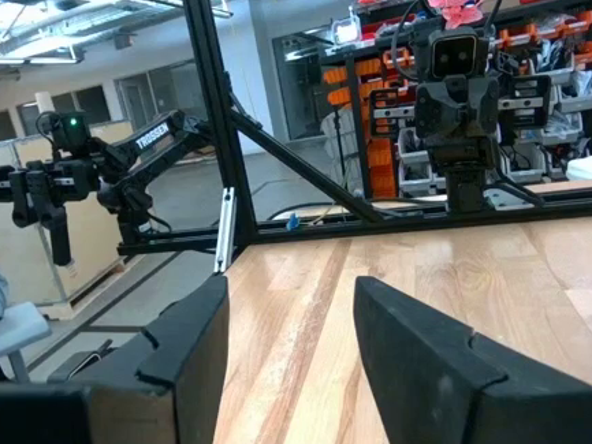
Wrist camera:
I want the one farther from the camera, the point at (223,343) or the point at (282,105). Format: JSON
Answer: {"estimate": "point at (282,105)"}
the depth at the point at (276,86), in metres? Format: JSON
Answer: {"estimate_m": 4.72}
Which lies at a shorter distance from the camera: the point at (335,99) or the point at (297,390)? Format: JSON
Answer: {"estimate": "point at (297,390)"}
